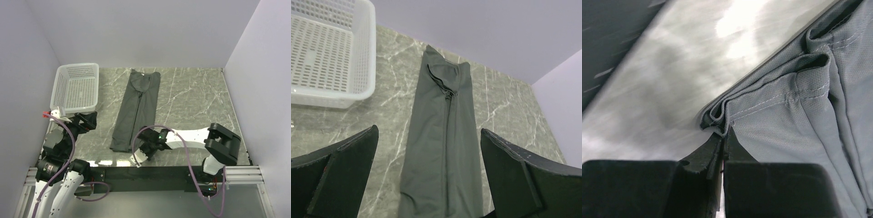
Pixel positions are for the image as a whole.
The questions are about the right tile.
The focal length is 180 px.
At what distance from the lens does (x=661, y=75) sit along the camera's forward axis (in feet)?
0.39

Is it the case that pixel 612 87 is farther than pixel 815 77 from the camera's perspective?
No

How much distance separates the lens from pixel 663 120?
0.438ft

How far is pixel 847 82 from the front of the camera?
0.15 m

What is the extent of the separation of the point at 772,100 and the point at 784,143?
0.05 m

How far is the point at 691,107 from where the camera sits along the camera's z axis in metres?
0.14

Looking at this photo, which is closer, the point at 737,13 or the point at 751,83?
the point at 737,13

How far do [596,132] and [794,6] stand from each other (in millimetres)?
162

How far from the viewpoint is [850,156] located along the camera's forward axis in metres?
0.21

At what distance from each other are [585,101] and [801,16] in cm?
15.5

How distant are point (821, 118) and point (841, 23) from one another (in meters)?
0.08

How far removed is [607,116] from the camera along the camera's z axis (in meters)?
0.12

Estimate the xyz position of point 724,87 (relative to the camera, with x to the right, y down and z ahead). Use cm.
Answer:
(-0.5, -1.6, 13.5)

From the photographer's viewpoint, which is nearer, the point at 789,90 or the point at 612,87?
the point at 612,87

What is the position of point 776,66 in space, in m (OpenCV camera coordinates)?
(0.035, -0.032, 0.138)

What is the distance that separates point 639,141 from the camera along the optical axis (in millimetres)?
136

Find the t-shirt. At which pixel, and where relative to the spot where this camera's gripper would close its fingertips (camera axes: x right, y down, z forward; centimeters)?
(786, 118), offset (5.4, -1.0, 0.7)

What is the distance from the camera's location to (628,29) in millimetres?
100
